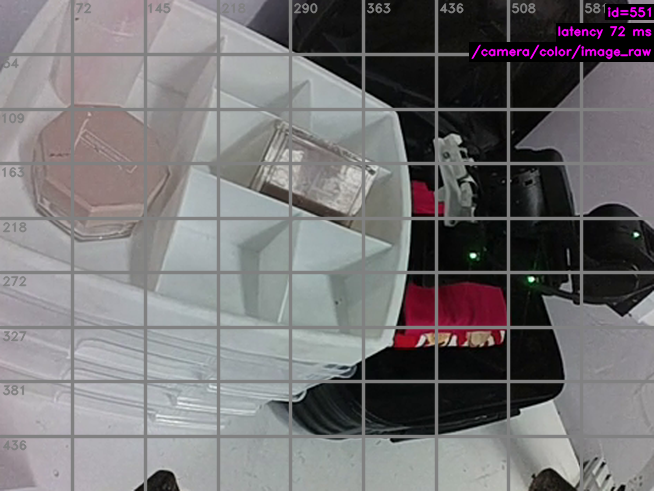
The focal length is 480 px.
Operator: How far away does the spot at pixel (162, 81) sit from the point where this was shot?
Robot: 27.3 centimetres
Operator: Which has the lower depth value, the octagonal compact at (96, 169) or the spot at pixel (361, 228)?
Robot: the octagonal compact at (96, 169)
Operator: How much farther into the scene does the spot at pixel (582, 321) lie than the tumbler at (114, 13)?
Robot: 56.8 centimetres
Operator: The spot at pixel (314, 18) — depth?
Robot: 47.8 centimetres
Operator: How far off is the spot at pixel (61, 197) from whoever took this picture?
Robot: 18.7 centimetres
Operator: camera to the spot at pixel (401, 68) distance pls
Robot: 65.2 centimetres
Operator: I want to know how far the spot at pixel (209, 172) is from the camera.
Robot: 27.1 centimetres
